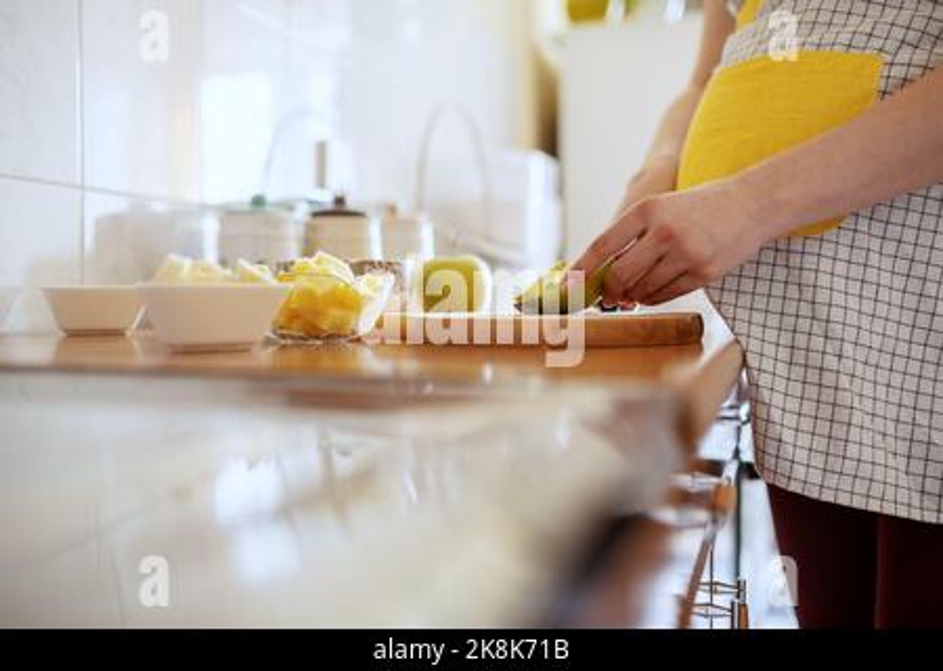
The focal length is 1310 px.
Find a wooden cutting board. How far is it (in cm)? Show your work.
Location: (547, 330)
Edges: (380, 330), (703, 330)
Span in the image = 703 - 380 = 323 px
Actual span: about 29.1 cm
Distance from the camera = focal length * actual span / span in the image = 1310 * 29.1 / 323 = 118.0 cm
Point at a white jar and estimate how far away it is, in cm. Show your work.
Location: (344, 233)
Edges: (306, 227), (382, 242)
Span in the image = sqrt((382 - 306)^2 + (242 - 227)^2) = 77 px
Actual span: about 10.4 cm
Distance from the camera = focal length * actual span / span in the image = 1310 * 10.4 / 77 = 176.9 cm
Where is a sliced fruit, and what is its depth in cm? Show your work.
Location: (560, 292)
Edges: (516, 305), (604, 282)
Span in the image = sqrt((604 - 516)^2 + (305 - 282)^2) = 91 px
Actual span: about 9.1 cm
Distance from the camera = focal length * actual span / span in the image = 1310 * 9.1 / 91 = 131.0 cm
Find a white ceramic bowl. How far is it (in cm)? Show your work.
Location: (212, 315)
Edges: (149, 317), (277, 311)
Span in the image = sqrt((277 - 149)^2 + (317 - 311)^2) = 128 px
Actual span: about 10.6 cm
Distance from the camera = focal length * actual span / span in the image = 1310 * 10.6 / 128 = 108.5 cm
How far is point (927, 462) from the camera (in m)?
1.326
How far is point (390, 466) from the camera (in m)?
1.100
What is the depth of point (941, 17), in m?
1.345
